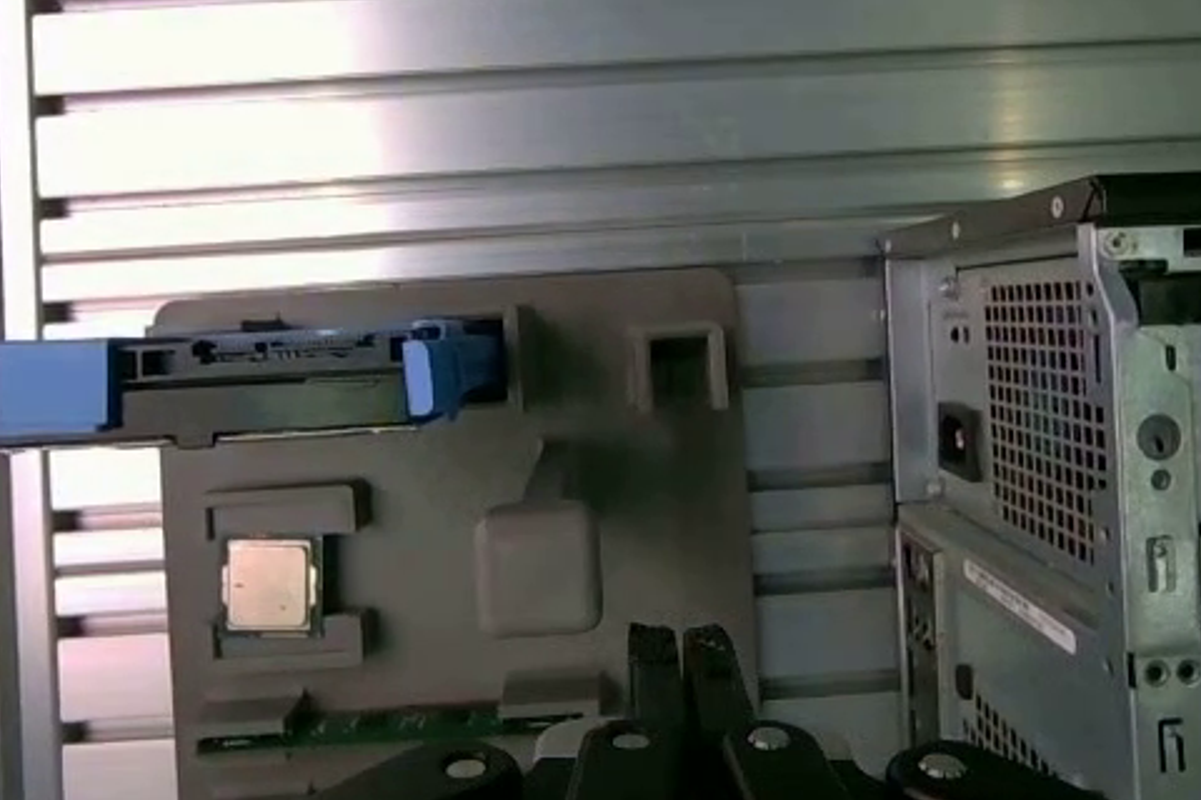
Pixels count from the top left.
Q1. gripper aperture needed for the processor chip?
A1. Something like 35 millimetres.

